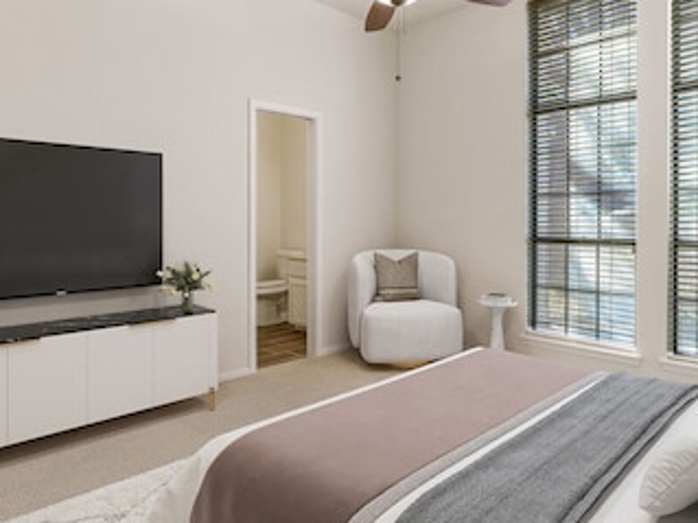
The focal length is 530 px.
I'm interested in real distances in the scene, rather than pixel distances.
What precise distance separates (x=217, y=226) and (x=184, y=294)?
2.19 feet

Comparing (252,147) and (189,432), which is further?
(252,147)

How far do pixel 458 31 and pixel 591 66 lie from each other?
50.2 inches

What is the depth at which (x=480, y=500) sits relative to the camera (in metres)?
1.29

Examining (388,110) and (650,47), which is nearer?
(650,47)

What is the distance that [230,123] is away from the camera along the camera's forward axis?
13.4 feet

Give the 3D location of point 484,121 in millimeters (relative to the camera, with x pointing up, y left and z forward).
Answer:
(1254, -1195, 4617)

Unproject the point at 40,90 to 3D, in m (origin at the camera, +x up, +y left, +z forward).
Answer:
(1.04, 1.85, 3.13)

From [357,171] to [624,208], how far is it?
230 centimetres

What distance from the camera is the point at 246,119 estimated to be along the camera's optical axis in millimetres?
4159

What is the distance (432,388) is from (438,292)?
2831 mm

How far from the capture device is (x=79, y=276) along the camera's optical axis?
3.31 metres

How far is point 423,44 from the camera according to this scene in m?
4.99

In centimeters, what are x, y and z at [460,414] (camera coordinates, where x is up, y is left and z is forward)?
(-51, -38, 186)

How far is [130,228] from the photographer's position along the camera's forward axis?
352 cm

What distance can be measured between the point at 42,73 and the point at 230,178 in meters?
1.43

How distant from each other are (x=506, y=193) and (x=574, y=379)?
2559mm

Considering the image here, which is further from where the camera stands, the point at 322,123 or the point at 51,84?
the point at 322,123

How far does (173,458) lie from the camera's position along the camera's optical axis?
2.95m

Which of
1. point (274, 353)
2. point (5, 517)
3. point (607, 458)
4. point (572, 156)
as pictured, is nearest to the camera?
point (607, 458)

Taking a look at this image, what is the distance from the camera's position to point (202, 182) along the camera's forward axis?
3946 mm

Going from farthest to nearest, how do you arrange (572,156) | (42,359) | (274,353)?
(274,353), (572,156), (42,359)

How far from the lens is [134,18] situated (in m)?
3.48
